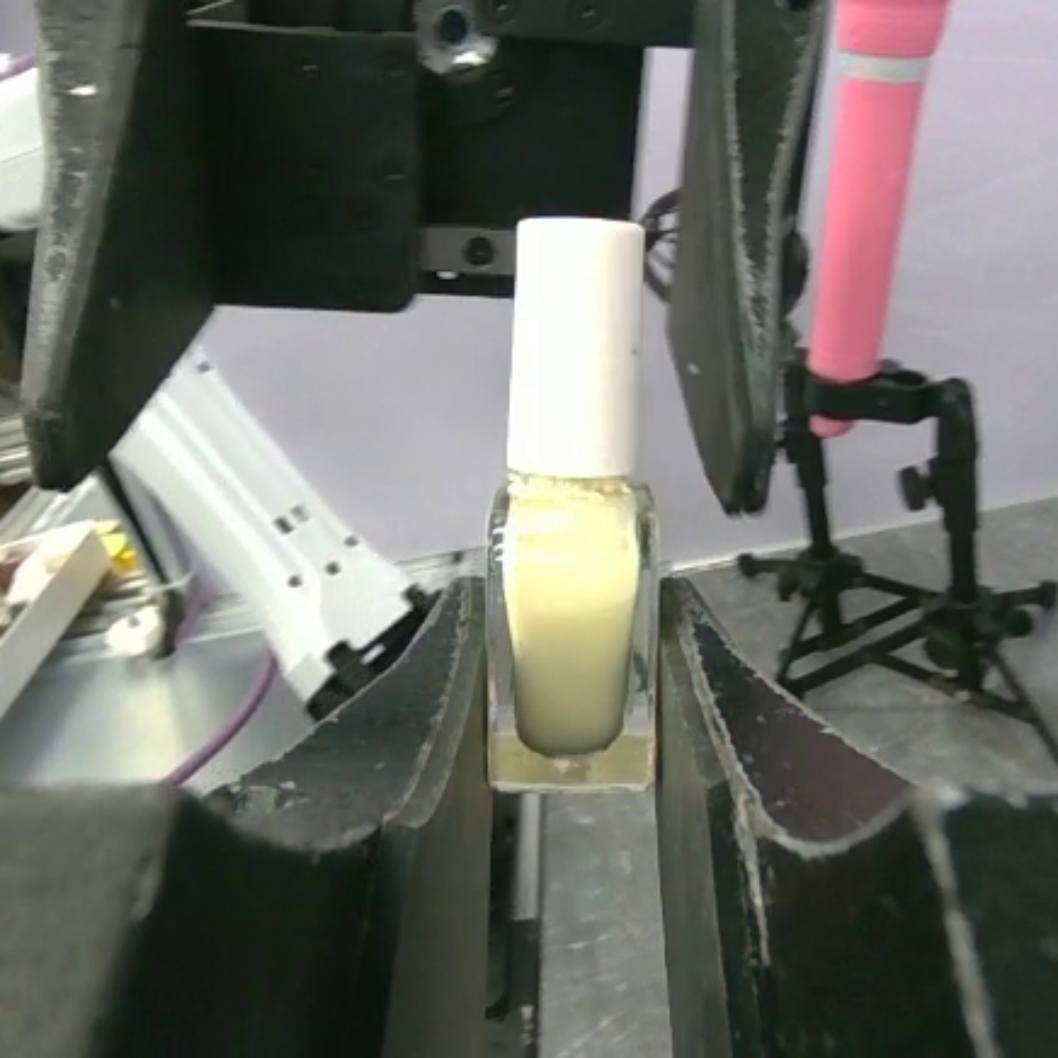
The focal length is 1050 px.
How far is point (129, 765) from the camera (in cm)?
68.3
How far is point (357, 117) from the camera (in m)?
0.182
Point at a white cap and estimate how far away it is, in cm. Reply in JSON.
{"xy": [576, 345], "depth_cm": 12.3}
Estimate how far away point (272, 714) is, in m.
0.699
